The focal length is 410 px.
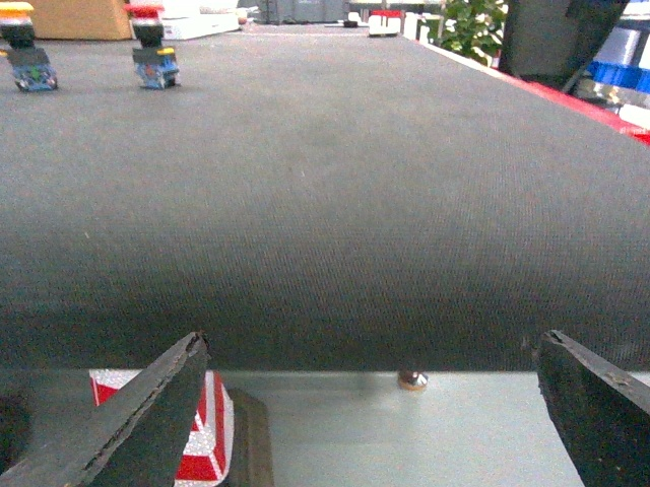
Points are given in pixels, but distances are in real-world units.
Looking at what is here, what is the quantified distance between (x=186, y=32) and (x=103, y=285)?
1.107 metres

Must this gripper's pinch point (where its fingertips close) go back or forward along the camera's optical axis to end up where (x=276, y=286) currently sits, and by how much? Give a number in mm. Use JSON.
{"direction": "forward", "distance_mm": 80}

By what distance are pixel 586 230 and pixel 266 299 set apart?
15.3 centimetres

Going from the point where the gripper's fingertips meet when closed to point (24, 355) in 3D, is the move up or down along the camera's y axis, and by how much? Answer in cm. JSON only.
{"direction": "down", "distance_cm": 2.7}

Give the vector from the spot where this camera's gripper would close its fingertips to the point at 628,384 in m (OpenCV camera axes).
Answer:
(0.050, 0.004, -0.020)

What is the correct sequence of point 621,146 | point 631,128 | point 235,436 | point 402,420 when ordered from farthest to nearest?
point 402,420 > point 235,436 > point 631,128 > point 621,146

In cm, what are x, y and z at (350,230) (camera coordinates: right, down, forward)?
(0.9, -1.0, 18.9)

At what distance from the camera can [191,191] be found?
21.1cm

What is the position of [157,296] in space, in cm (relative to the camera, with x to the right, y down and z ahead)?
(-7.7, 2.0, 18.1)

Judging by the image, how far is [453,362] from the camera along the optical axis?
0.199 meters

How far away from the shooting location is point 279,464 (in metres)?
0.910

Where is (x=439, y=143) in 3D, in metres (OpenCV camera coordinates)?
(0.074, -0.075, 0.281)

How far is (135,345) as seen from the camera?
0.624 ft

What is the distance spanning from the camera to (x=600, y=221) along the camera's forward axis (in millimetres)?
194

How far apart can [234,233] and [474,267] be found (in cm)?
10.9

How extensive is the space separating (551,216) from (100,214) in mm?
217

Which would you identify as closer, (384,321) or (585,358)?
(585,358)

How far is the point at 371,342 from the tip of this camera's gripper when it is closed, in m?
0.091

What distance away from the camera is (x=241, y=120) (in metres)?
0.327

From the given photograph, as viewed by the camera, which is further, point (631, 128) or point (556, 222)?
point (631, 128)

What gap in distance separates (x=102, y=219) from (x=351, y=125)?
0.196 meters

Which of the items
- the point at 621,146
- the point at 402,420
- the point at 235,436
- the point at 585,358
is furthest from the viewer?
the point at 402,420

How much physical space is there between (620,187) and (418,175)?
0.354 ft

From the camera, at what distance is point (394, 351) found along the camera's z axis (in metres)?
0.194

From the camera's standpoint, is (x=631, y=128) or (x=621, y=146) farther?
(x=631, y=128)

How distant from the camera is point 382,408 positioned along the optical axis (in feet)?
3.429

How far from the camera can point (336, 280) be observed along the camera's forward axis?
18.2 centimetres
